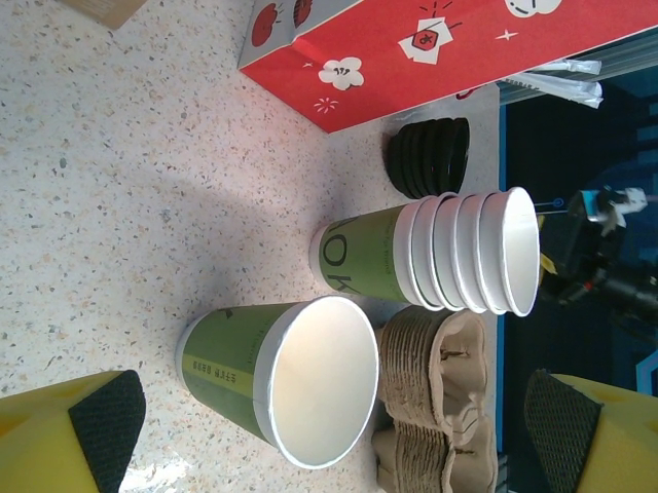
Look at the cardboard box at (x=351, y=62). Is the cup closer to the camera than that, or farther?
Closer.

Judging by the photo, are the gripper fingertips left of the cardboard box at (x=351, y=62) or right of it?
Left.

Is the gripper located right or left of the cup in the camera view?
Right.

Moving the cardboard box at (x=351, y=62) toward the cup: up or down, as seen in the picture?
Down.

